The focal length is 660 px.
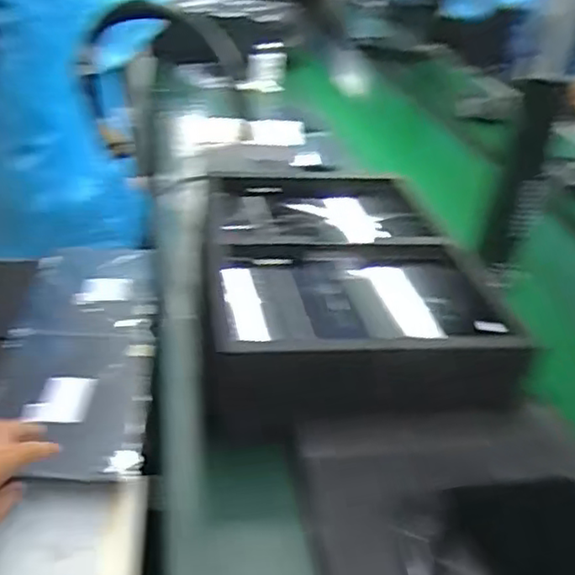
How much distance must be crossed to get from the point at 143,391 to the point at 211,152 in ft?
1.328

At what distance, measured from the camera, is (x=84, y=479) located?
65.3 centimetres

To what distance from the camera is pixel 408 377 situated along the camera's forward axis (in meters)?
0.616

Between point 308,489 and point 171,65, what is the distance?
1.386m

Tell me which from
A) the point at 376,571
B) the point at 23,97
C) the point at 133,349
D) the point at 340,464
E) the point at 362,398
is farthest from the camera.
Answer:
the point at 23,97

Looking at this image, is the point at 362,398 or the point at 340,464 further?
the point at 362,398

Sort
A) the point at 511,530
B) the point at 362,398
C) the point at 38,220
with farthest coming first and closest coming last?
the point at 38,220, the point at 511,530, the point at 362,398

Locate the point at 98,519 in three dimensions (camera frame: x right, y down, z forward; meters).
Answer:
(-0.187, 0.231, 0.650)

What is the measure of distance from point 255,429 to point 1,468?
217 millimetres

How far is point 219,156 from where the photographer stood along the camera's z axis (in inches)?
39.90

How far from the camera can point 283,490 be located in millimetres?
549

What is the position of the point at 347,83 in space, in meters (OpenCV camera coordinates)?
(0.191, -0.650, 2.123)

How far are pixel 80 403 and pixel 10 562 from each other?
18.3 centimetres

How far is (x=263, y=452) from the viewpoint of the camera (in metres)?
0.581

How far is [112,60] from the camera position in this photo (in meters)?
1.217

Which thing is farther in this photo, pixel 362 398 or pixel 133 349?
pixel 133 349

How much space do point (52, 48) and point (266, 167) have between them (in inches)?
17.62

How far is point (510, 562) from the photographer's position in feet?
2.366

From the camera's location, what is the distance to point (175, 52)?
5.344 ft

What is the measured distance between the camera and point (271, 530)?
1.706ft

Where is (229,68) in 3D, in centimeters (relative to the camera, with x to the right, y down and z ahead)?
(-14.3, -54.3, 164.2)

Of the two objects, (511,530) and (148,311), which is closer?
(511,530)

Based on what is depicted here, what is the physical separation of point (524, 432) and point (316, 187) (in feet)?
1.443
